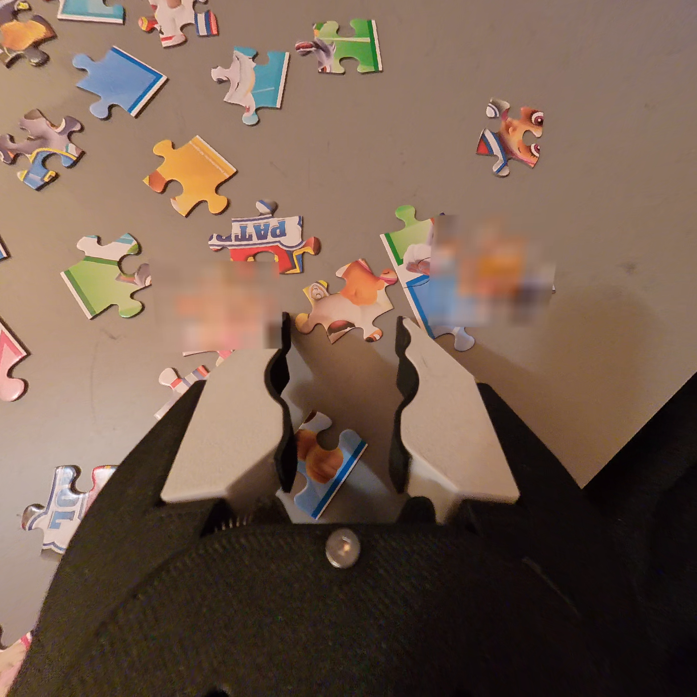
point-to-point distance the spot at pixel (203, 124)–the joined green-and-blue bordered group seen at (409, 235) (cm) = 13.4
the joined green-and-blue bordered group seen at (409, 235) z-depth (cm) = 16.2
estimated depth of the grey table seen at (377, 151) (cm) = 16.9
